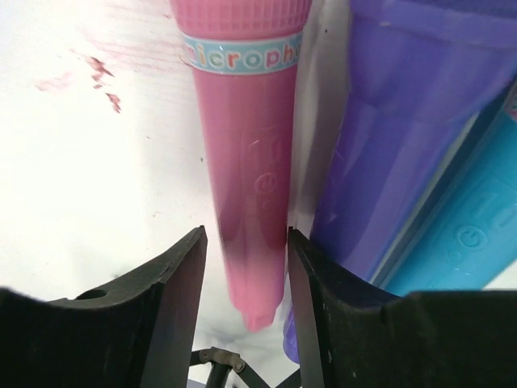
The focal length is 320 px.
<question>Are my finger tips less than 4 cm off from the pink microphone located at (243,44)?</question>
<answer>No.</answer>
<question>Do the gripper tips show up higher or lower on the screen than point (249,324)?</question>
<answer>Higher.</answer>
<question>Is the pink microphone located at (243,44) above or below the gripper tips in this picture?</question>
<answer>Above.</answer>
